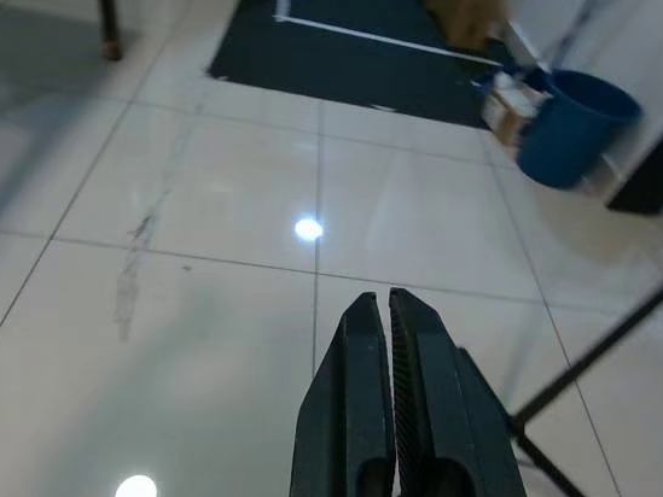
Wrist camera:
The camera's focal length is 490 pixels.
Is distance camera to the surface at (54,321) smaller than 200cm? True or false?
=> true
Is the surface at (122,113) more than 80cm from where the picture was taken? True or false?
=> true
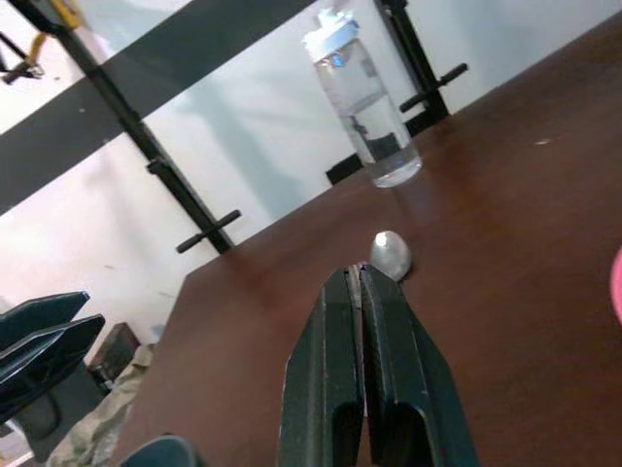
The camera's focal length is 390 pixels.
Is distance camera to the surface at (113,417) smaller than 44cm? True or false?
=> false
Is the surface at (382,319) more than 20cm from where the picture was taken? True or false?
=> false
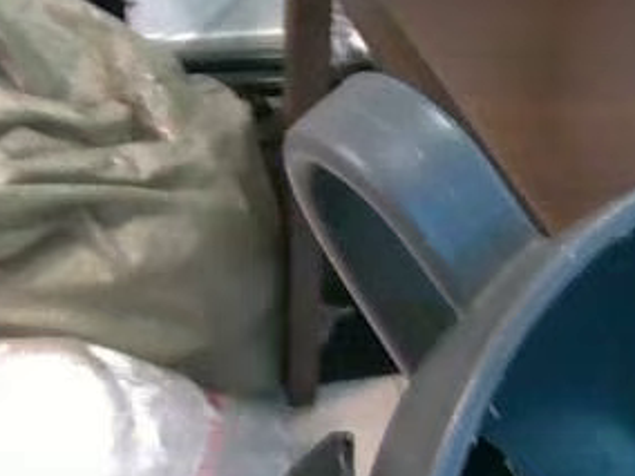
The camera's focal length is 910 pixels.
Is distance camera to the surface at (7,439) smaller than 200cm? True or false?
=> true
Is the surface at (345,443) more than 5.2cm from where the picture was taken? True or false?
=> true
